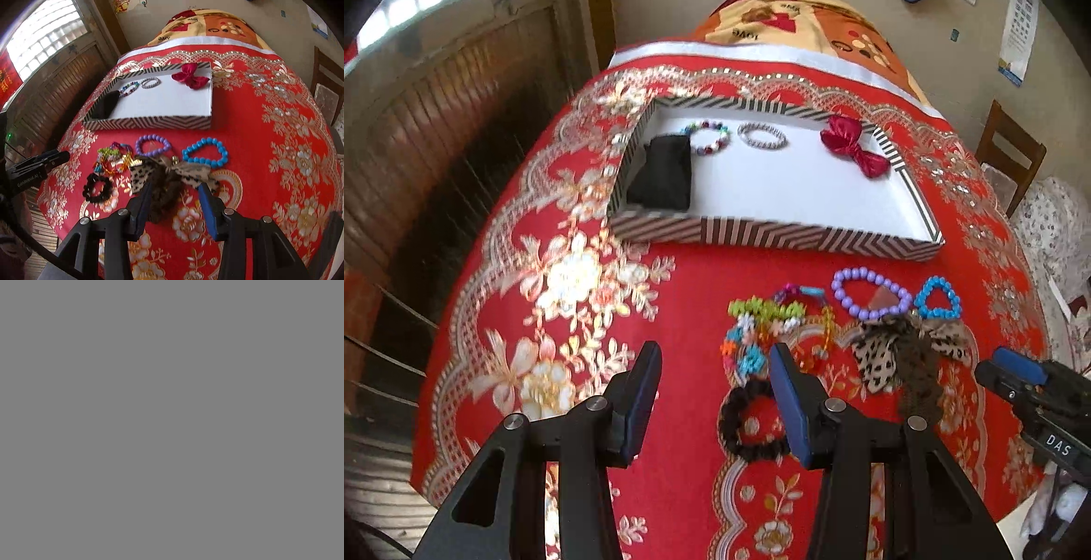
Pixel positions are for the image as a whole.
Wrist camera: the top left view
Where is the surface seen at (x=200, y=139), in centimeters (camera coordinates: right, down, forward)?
(4.7, -2.3, 22.3)

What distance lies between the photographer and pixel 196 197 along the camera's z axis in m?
0.178

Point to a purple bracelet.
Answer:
(153,145)

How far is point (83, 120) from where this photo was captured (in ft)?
0.974

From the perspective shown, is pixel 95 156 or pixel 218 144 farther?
pixel 95 156

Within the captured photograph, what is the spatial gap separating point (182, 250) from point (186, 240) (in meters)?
0.018

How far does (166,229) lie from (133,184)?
89mm

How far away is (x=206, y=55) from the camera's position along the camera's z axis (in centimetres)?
35.2

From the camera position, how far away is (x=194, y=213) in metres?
0.167

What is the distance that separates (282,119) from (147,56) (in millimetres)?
517

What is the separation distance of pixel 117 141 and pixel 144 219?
230 mm

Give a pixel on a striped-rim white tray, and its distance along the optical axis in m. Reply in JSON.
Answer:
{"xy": [150, 124], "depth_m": 0.245}

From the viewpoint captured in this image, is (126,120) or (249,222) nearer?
(249,222)

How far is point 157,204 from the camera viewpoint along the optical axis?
0.528ft

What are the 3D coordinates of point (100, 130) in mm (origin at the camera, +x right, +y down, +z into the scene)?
(-192, -60, 310)

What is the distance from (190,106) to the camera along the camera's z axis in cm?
26.8

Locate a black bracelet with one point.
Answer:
[98,191]

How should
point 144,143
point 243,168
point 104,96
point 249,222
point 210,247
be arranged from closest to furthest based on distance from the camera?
point 249,222 → point 210,247 → point 243,168 → point 144,143 → point 104,96

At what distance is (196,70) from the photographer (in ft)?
1.070

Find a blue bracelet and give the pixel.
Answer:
(205, 152)

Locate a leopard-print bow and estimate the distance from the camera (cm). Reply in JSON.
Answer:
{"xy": [170, 172], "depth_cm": 18.8}

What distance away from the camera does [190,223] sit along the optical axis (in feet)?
0.530
